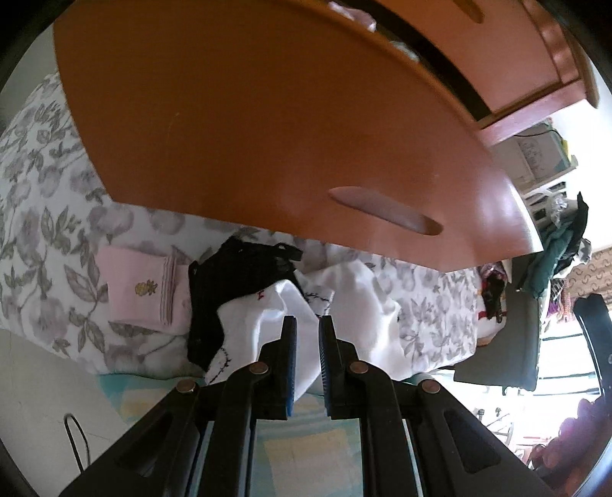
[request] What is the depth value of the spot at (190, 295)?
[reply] Around 8.2 in.
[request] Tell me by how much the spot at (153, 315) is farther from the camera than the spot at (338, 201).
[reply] Roughly 3.0 in.
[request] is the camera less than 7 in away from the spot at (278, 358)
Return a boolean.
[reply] True
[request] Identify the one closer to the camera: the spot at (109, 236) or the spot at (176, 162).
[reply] It looks like the spot at (176, 162) is nearer.
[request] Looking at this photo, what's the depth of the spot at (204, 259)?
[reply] Roughly 10.1 in.
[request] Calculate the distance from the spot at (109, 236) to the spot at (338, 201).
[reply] About 10.2 in apart.
